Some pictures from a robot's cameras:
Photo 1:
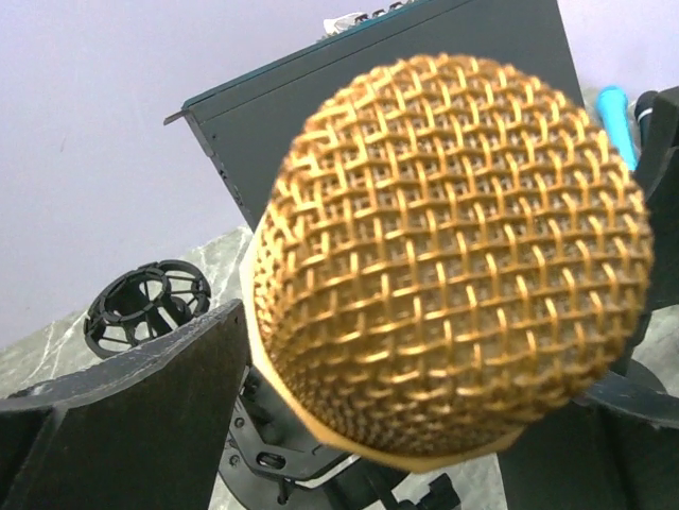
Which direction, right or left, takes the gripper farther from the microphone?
Left
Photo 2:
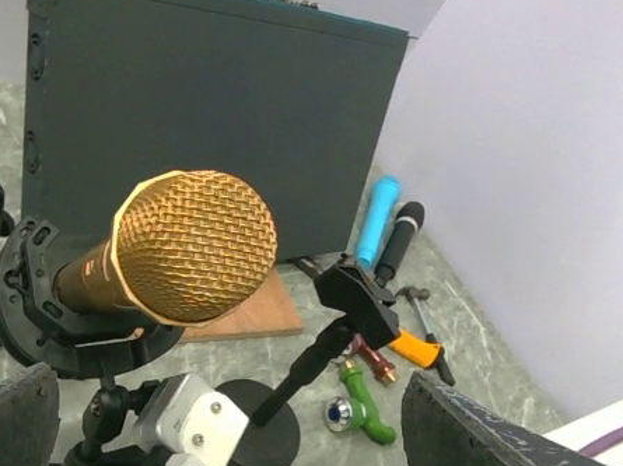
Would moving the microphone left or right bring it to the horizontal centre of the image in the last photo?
Right
